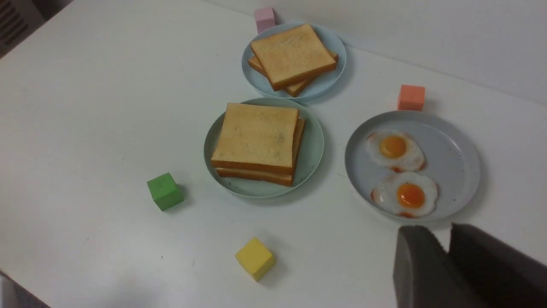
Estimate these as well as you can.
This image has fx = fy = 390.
Could you tell me the width of the yellow block?
about 4.4 cm

Teleop here, how wide is the toast located at (295, 59) so I can set the jaws?
about 11.5 cm

